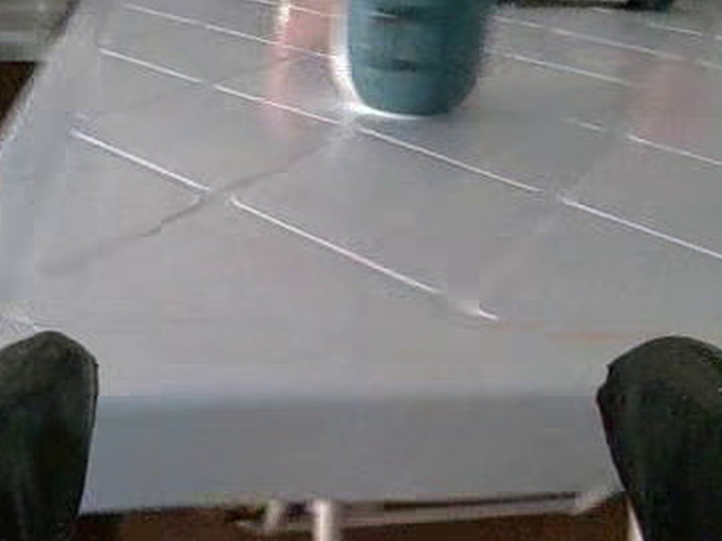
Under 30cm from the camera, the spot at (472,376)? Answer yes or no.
yes
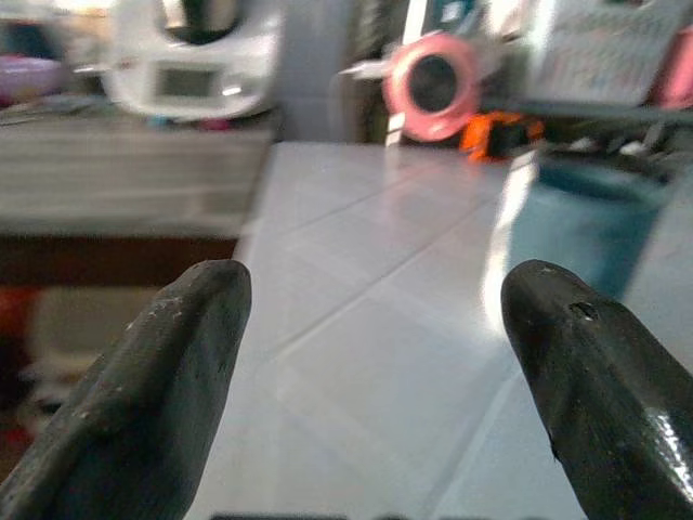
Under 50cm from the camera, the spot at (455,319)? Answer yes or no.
yes
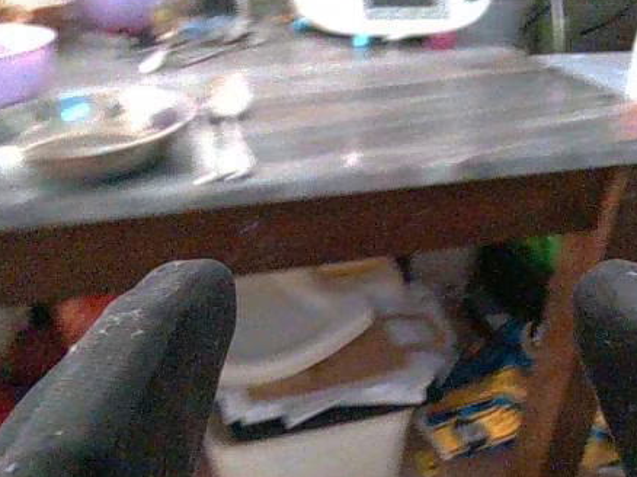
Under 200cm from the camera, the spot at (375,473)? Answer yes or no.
yes
